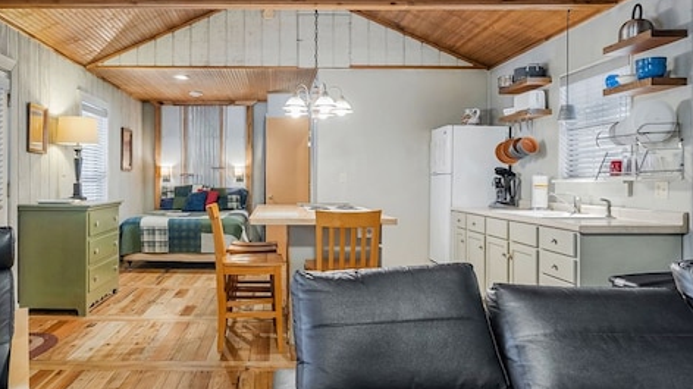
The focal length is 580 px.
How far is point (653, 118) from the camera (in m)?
3.618
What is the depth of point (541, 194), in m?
5.094
